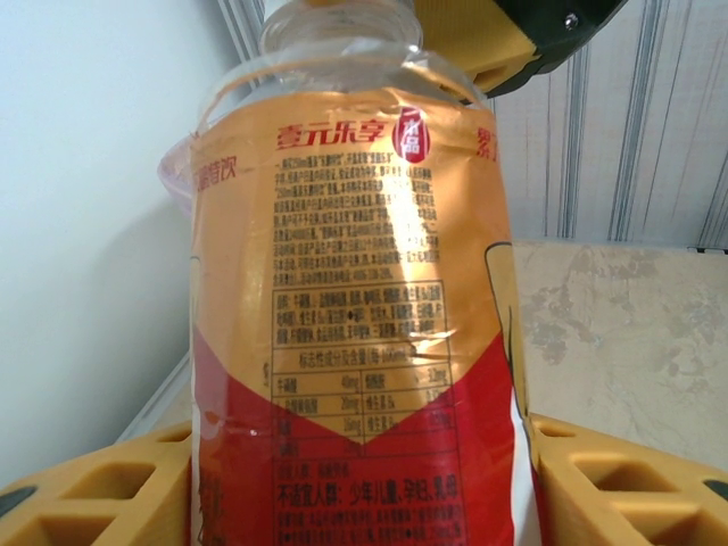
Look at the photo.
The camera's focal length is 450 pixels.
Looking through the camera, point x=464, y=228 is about sixty-two millimetres away.
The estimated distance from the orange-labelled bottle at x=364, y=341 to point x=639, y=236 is seven hundred fifty-six millimetres.
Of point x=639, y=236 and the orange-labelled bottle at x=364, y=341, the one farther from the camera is point x=639, y=236.
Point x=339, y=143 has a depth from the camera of sixty millimetres.
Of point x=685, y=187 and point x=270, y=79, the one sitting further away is point x=685, y=187.
